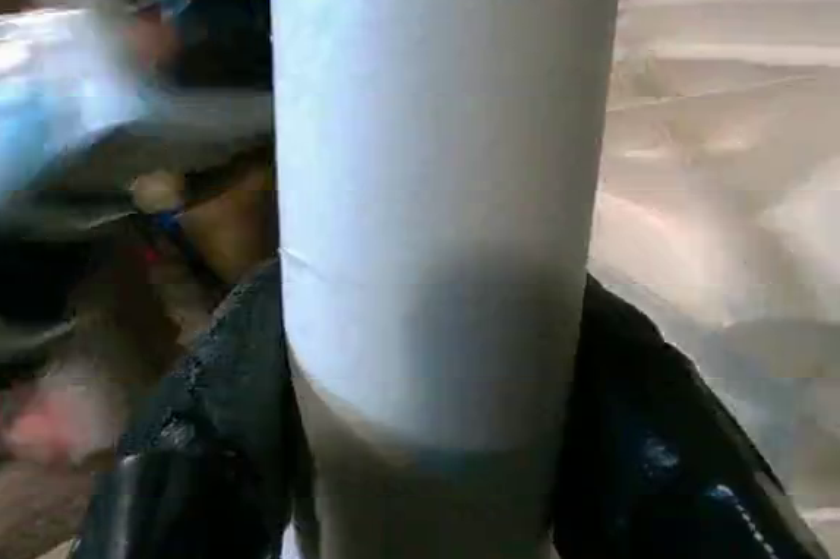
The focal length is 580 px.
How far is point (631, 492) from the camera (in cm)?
6.6
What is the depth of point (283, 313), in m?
0.083
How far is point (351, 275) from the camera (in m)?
0.068
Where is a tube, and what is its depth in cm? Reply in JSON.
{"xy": [445, 21], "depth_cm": 5.8}
